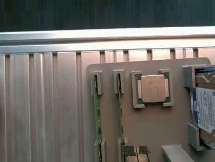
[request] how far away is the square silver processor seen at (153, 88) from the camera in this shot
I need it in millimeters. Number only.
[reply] 337
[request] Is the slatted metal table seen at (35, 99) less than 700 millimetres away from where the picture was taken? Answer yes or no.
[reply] Yes.
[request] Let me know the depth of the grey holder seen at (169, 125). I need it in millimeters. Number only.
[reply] 350
